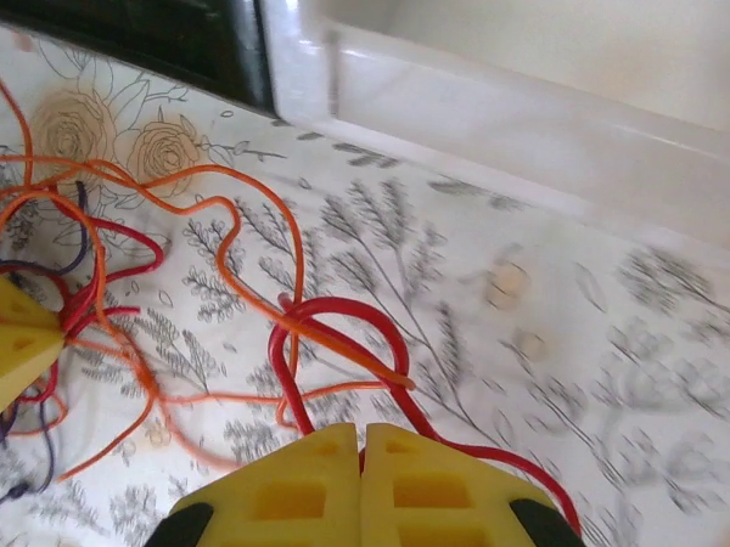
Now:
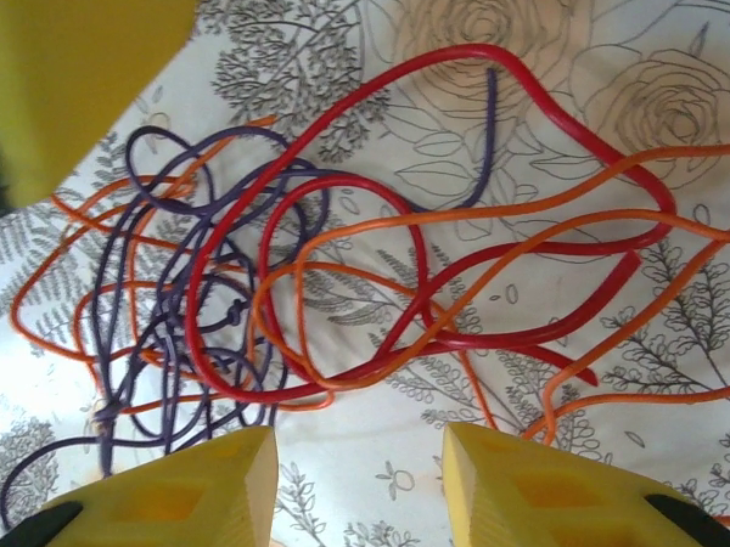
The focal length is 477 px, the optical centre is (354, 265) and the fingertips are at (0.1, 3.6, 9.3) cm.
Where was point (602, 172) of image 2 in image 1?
[144, 198]
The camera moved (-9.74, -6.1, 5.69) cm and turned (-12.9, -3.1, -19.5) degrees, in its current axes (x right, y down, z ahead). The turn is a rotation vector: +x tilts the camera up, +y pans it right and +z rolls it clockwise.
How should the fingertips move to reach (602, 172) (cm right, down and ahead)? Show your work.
Match in image 1: (144, 198)
Lens distortion: small
With the camera's turn undone = (144, 198) rotated by (12.9, 3.1, 19.5) degrees = (214, 20)
Parallax in x = 214 - 602 = -388 px
Pixels from centre = 214 - 354 = -140 px
Depth = (focal length * move right - pixels from centre * move ahead) / parallax = (477 * (-9.74) - (-140) * 5.69) / (-388) = (-4645.98 - (-796.6)) / (-388) = -3849.38 / (-388) = 9.9 cm
Right of the camera = (x - centre x) * depth / focal length = (602 - 354) * 9.9 / 477 = 5.1 cm
Down from the camera = (y - centre y) * depth / focal length = (172 - 265) * 9.9 / 477 = -1.9 cm
From the fingertips = (right, down, depth) - fingertips = (5.1, -1.9, 9.9) - (0.1, 3.6, 9.3) = (5.0, -5.5, 0.6) cm
Would closing now pinch that exact spot? no
